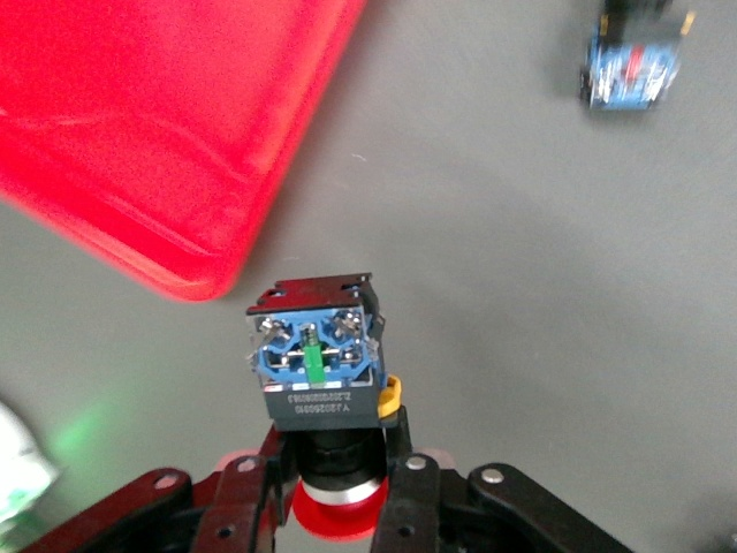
Camera-to-spot at pixel (88, 440) range in inches? Answer in JSON.
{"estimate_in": 17.3}
Estimate depth: the red-capped button at pixel (317, 351). [inches] Answer in JSON.
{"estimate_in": 4.6}
dist the red tray at pixel (138, 138) to the spot at pixel (409, 83) in inches? Answer in JSON.
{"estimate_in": 7.1}
